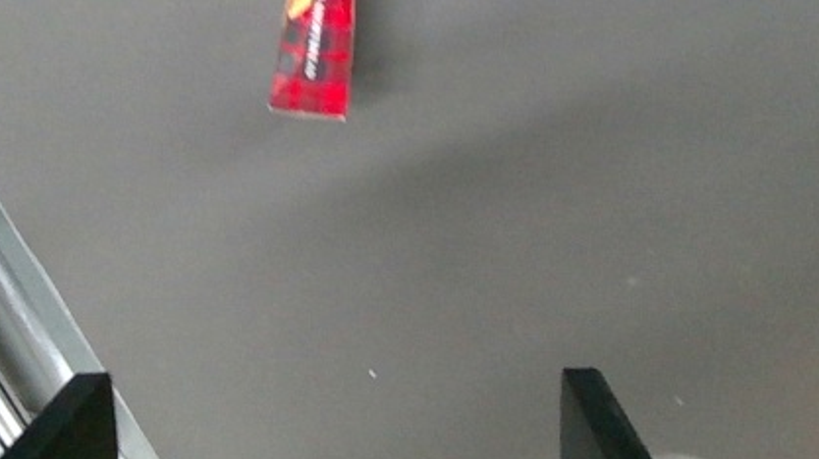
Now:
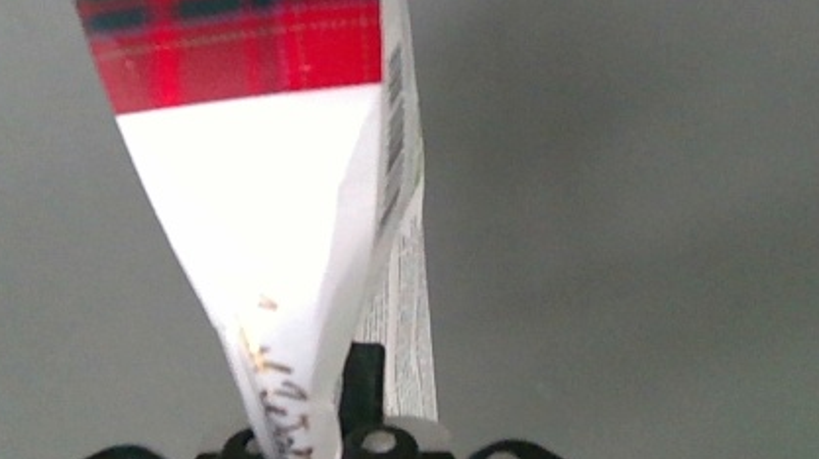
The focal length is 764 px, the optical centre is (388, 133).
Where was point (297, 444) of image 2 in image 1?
moved
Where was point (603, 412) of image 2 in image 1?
[688, 310]
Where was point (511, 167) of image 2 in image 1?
[625, 49]
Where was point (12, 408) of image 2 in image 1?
[115, 266]
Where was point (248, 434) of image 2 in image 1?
on the gripper
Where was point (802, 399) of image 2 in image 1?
out of view
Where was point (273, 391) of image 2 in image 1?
moved
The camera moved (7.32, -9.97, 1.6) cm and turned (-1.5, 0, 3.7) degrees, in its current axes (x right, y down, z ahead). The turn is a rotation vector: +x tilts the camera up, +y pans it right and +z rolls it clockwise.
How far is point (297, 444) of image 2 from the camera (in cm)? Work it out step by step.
Match in image 1: it moved, so can't triangulate
Depth by eye ~ 10.9 cm
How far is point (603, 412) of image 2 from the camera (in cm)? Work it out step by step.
Match in image 1: (688, 310)
Lens distortion: small
Without the rotation = (688, 310) rotated by (1.5, 0, -3.7) degrees = (696, 269)
Disparity in y = 269 - 412 = -143 px
Pixels from centre = 269 - 133 = 136 px
Depth = (focal length * move down - pixels from centre * move ahead) / disparity = (764 * (-9.97) - 136 * 1.6) / (-143) = (-7617.08 - 217.6) / (-143) = -7834.68 / (-143) = 54.8 cm
